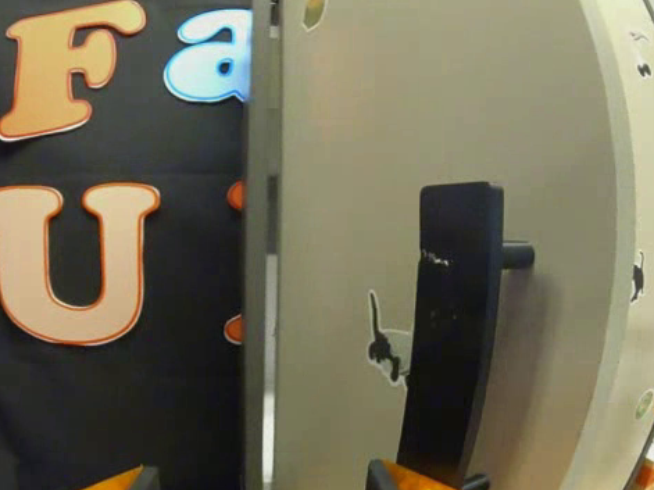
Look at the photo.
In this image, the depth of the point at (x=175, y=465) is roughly 788 mm.
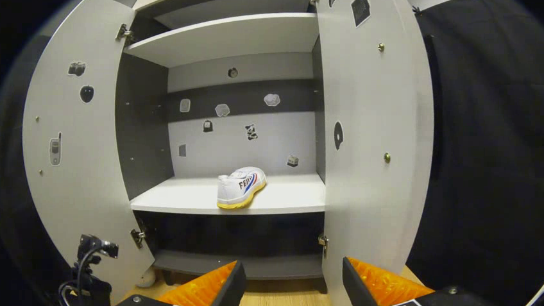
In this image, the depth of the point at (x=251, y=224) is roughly 660 mm.
